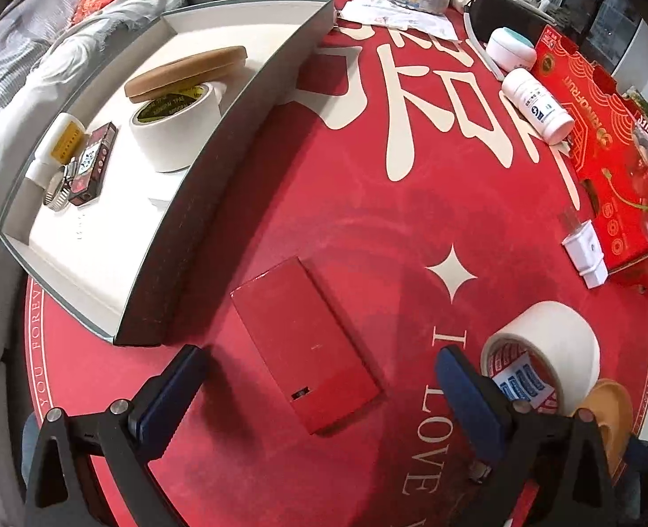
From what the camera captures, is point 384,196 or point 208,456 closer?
point 208,456

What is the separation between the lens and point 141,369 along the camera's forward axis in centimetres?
10.6

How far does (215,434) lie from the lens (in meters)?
0.098

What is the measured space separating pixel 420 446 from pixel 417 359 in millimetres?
42

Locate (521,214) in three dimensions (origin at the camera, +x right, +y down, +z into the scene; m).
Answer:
(0.125, -0.032, 0.139)

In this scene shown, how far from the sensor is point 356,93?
0.170 metres

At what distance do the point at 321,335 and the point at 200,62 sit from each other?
0.152 metres

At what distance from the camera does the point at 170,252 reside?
0.332 ft

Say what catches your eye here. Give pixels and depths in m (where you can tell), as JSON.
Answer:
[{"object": "white tape roll", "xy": [544, 344], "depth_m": 0.067}, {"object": "white pill bottle", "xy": [537, 105]}, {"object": "grey-walled white tray", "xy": [104, 250], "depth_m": 0.121}, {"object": "flat red box", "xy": [309, 344], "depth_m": 0.103}]

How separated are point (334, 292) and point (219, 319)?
54mm

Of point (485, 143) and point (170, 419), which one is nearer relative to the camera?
point (170, 419)

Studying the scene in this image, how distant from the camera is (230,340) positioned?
11.3cm

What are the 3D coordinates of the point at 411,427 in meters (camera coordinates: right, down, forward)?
(0.039, 0.072, 0.101)

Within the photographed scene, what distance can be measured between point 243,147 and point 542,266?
0.187m

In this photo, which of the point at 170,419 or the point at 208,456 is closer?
the point at 170,419

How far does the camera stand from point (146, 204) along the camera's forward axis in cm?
12.8

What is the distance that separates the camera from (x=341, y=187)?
0.458ft

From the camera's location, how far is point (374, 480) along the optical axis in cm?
9.2
